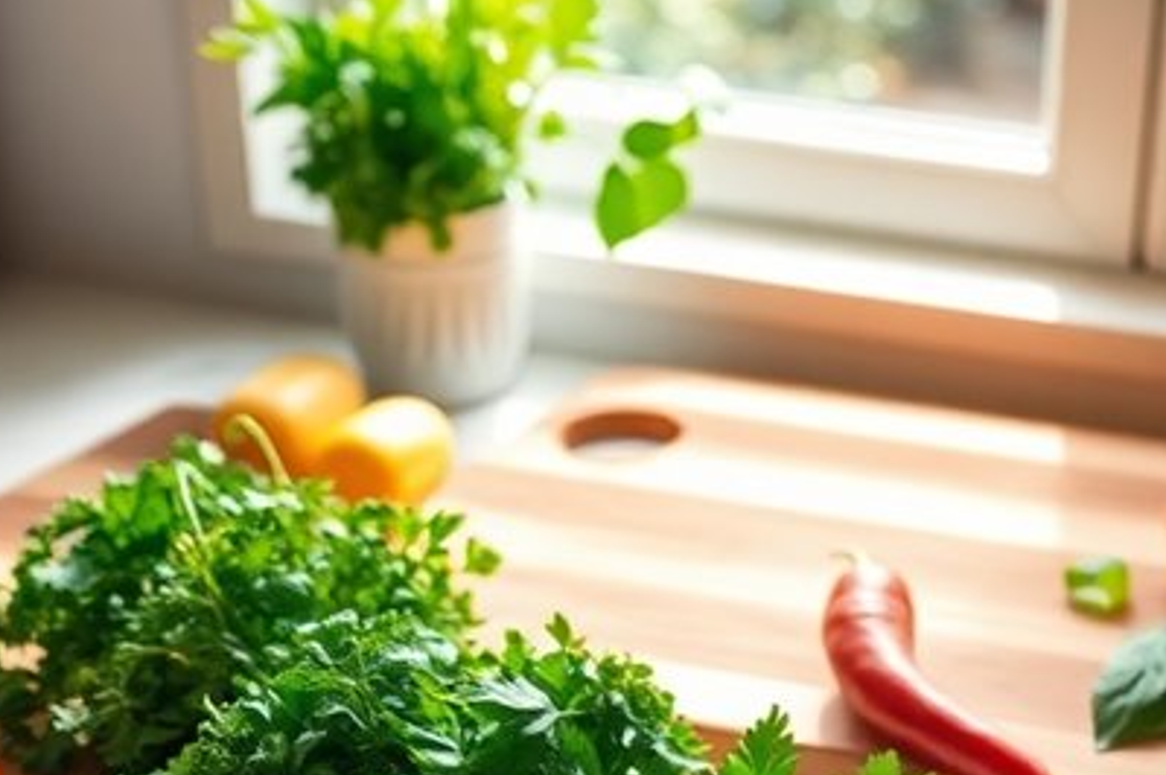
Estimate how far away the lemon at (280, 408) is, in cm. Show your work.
Opposite edges: (328, 355), (252, 465)
Physical size ≈ 8.2 cm
Size in pixels = √((328 - 252)² + (465 - 355)²) = 134 px
Focal length ≈ 2380 px
Depth = focal length × physical size / size in pixels = 2380 × 8.2 / 134 = 145.6 cm
